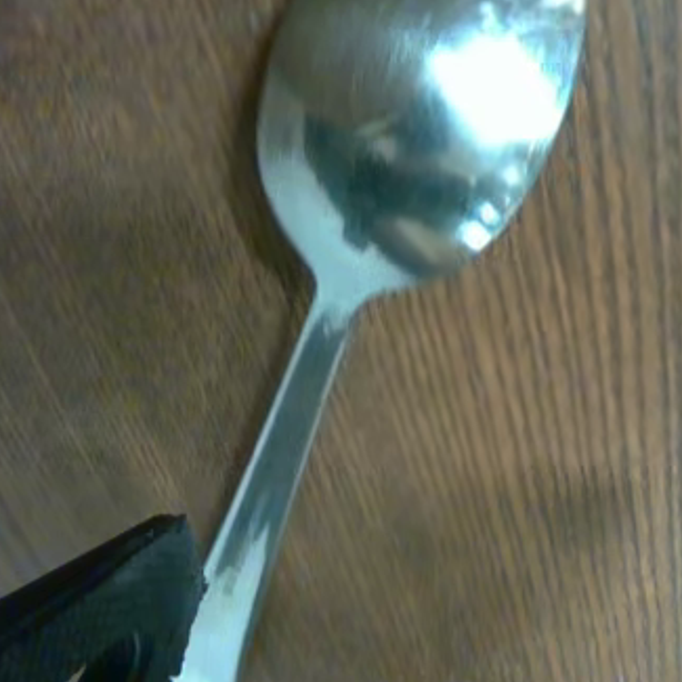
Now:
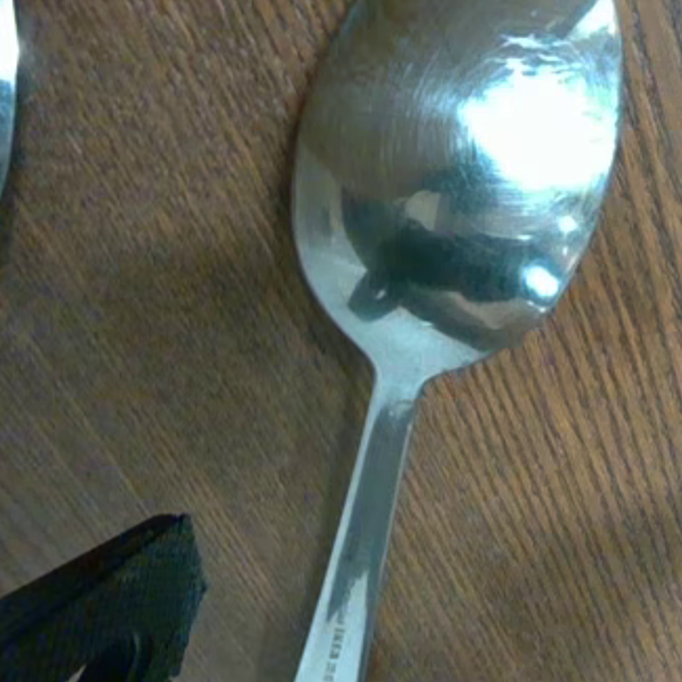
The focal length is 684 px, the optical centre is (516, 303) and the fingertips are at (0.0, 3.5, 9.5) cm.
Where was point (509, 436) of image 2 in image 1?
[435, 371]
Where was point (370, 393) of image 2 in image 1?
[307, 309]
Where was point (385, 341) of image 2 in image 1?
[331, 255]
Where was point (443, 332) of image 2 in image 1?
[387, 255]
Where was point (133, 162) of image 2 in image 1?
[97, 52]
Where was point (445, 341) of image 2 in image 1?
[388, 263]
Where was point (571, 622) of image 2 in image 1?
[471, 559]
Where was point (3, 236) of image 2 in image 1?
out of view
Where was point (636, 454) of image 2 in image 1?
[551, 402]
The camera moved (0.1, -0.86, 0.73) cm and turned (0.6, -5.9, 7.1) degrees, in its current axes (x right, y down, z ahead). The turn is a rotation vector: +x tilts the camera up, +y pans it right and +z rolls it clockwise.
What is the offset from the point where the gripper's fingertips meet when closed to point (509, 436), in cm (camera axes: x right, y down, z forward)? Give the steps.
In image 1: (435, 371)
Lens distortion: small
Corrected for the turn = (435, 371) rotated by (-0.6, 5.9, -7.1) degrees = (515, 383)
Shift in y = 383 − 436 = -53 px
Pixels from centre = 383 − 303 = 80 px
Depth = (focal length × move down − pixels from centre × move ahead) ÷ shift = (684 × (-0.86) − 80 × 0.73) ÷ (-53) = (-588.24 − 58.4) ÷ (-53) = -646.64 ÷ (-53) = 12.2 cm
Right of the camera = (x − centre x) × depth ÷ focal length = (509 − 516) × 12.2 ÷ 684 = -0.1 cm
Down from the camera = (y − centre y) × depth ÷ focal length = (436 − 303) × 12.2 ÷ 684 = 2.4 cm
Offset = (right, down, depth) − fingertips = (-0.1, 2.4, 12.2) − (0.0, 3.5, 9.5) = (-0.1, -1.1, 2.7) cm
Is that point where the fingertips would close? no
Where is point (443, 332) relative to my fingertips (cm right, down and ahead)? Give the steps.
In image 1: (387, 255)
Lens distortion: small
Corrected for the turn = (387, 255) rotated by (-0.6, 5.9, -7.1) degrees = (454, 275)
Shift in y = 275 − 332 = -57 px
Pixels from centre = 275 − 303 = -28 px
Depth = (focal length × move down − pixels from centre × move ahead) ÷ shift = (684 × (-0.86) − (-28) × 0.73) ÷ (-57) = (-588.24 − (-20.44)) ÷ (-57) = -567.8 ÷ (-57) = 10.0 cm
Right of the camera = (x − centre x) × depth ÷ focal length = (443 − 516) × 10.0 ÷ 684 = -1.1 cm
Down from the camera = (y − centre y) × depth ÷ focal length = (332 − 303) × 10.0 ÷ 684 = 0.4 cm
Offset = (right, down, depth) − fingertips = (-1.1, 0.4, 10.0) − (0.0, 3.5, 9.5) = (-1.1, -3.1, 0.5) cm
Is that point where the fingertips would close? no
